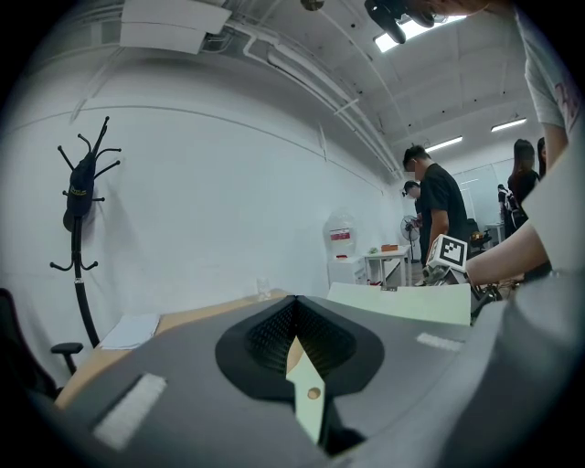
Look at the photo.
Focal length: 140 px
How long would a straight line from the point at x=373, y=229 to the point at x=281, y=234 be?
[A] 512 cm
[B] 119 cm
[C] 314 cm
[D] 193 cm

[D] 193 cm

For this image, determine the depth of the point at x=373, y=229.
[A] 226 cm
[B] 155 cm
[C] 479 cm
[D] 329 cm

[A] 226 cm

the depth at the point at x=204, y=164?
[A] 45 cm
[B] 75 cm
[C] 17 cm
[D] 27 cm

[B] 75 cm

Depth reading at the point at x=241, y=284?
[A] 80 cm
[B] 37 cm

[A] 80 cm

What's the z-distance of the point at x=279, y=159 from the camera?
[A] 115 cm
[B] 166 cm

[A] 115 cm

